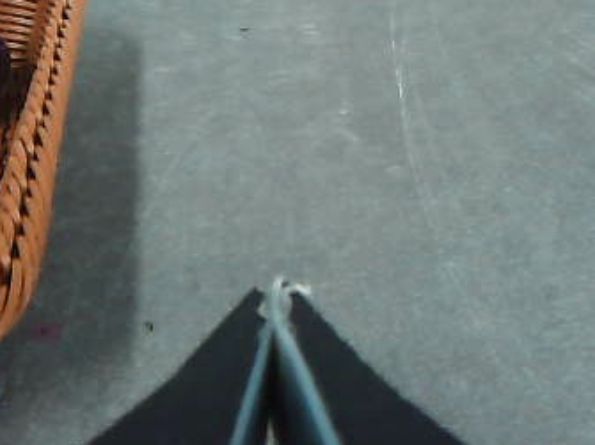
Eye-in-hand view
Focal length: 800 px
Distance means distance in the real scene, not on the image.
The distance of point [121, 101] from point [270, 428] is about 32.4cm.
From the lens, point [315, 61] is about 45.5cm away.
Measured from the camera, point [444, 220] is 34.4cm away.
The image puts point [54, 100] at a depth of 29.6cm.
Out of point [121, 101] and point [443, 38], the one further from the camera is point [443, 38].
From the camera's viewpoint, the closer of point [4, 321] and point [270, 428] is point [270, 428].
